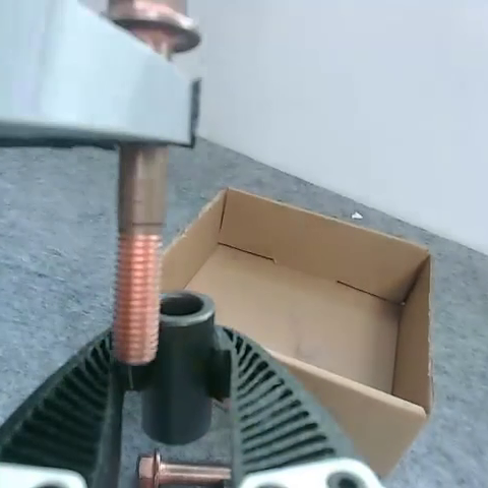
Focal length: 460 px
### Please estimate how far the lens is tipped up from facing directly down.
about 57°

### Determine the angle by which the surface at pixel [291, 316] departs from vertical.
about 89°

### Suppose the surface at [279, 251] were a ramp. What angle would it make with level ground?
about 89°

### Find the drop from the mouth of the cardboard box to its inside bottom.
about 0.050 m

